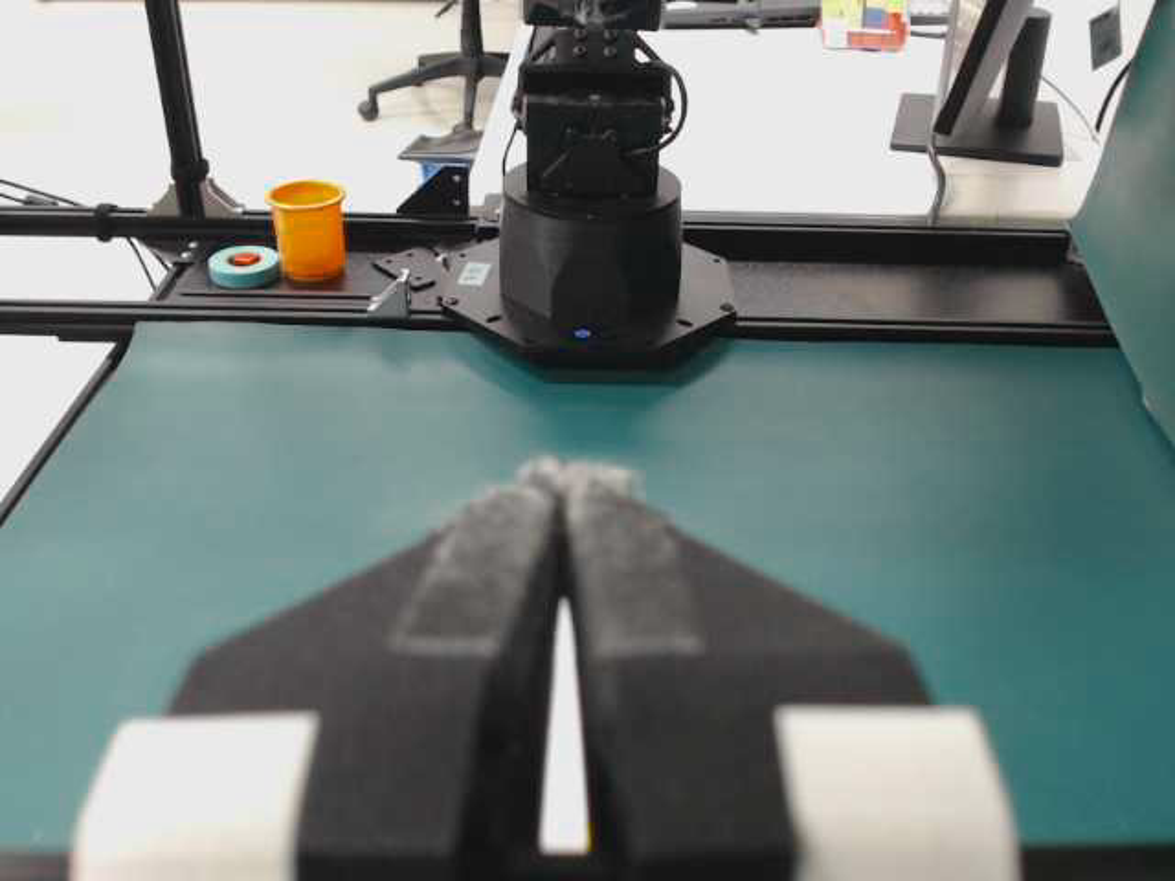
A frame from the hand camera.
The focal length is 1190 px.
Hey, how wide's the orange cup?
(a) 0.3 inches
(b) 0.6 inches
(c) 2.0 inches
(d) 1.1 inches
(c)
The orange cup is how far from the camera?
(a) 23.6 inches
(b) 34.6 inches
(b)
